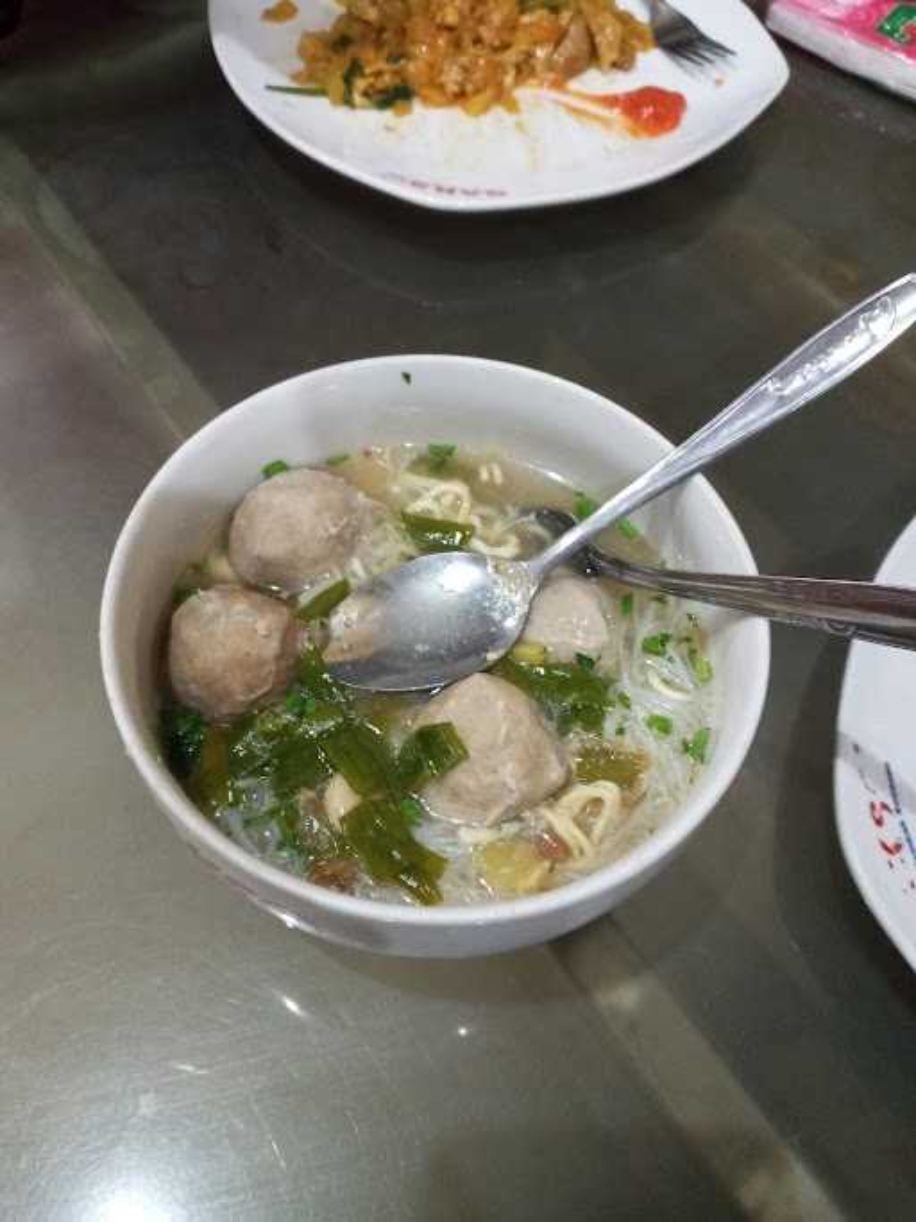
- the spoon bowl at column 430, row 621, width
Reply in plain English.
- In reality, the spoon bowl at column 430, row 621 is 3.6 cm wide.
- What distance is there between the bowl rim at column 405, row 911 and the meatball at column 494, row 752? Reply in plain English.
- As the crow flies, the bowl rim at column 405, row 911 to the meatball at column 494, row 752 is 6.5 cm.
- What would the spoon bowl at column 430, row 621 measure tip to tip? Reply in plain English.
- The span of the spoon bowl at column 430, row 621 along its longest direction is 6.3 cm.
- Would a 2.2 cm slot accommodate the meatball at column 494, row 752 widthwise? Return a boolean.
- False
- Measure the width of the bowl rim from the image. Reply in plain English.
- The bowl rim has a width of 15.2 cm.
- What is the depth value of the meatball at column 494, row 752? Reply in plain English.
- The camera sees the meatball at column 494, row 752 at a depth of 42.0 cm.
